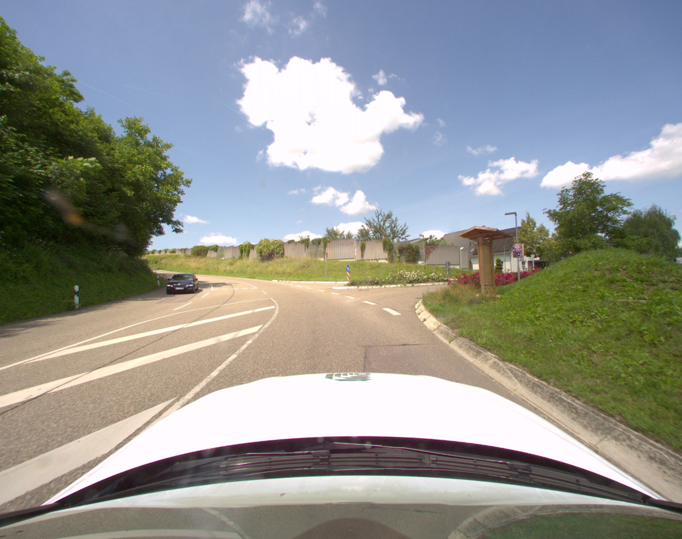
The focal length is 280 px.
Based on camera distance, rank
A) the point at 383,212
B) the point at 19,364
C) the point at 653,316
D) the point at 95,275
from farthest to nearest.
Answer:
1. the point at 383,212
2. the point at 95,275
3. the point at 19,364
4. the point at 653,316

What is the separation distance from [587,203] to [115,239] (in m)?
37.3

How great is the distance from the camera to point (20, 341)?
6.85 meters

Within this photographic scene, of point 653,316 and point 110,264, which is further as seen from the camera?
point 110,264

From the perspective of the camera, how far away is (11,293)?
1108cm

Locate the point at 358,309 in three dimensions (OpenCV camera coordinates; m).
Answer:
(0.65, 1.47, 10.30)

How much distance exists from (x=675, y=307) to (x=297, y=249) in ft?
153

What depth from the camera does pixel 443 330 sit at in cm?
595

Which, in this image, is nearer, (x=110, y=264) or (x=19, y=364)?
(x=19, y=364)

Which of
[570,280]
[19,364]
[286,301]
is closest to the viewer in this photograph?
[19,364]

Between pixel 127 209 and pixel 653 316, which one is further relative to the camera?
pixel 127 209

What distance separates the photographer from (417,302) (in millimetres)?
10613

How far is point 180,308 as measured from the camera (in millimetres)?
12626

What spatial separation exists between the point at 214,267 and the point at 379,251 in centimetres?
4599

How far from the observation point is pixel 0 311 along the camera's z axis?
9932 mm

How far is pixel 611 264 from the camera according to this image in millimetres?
6658

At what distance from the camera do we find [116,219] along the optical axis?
19.6 m

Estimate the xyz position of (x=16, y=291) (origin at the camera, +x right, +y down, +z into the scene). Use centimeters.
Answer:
(-1311, 86, 1135)

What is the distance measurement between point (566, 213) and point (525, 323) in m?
18.5

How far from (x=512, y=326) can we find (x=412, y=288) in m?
14.4

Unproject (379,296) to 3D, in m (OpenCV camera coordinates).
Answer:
(2.11, 1.46, 15.34)

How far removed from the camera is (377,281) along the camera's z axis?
22037 millimetres

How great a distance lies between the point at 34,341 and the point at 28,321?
4701mm
